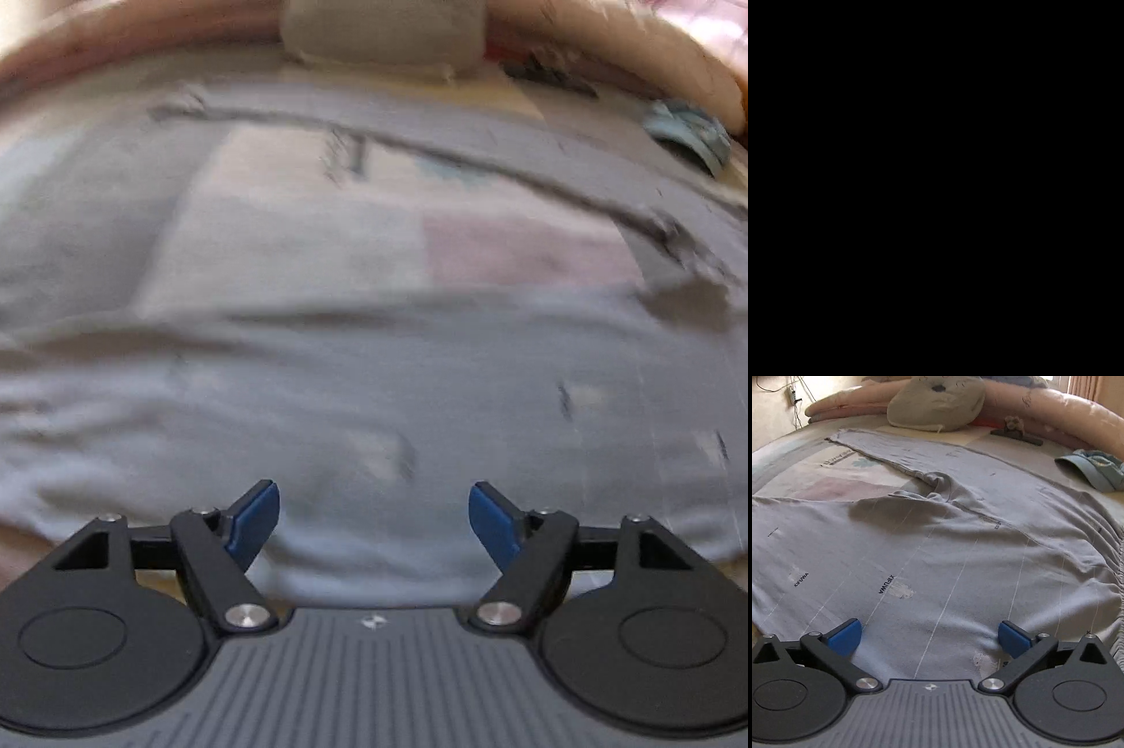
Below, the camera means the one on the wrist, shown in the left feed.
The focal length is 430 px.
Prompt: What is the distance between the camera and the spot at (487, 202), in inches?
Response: 12.8 in.

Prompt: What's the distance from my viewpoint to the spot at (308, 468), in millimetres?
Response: 192 mm.

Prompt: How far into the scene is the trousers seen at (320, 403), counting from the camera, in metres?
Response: 0.210 m.

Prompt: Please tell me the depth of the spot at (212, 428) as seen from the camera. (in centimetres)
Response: 19.9 cm.

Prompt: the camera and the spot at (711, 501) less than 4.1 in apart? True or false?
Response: False.

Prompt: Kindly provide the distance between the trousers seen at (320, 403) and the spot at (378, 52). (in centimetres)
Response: 52.1 cm.

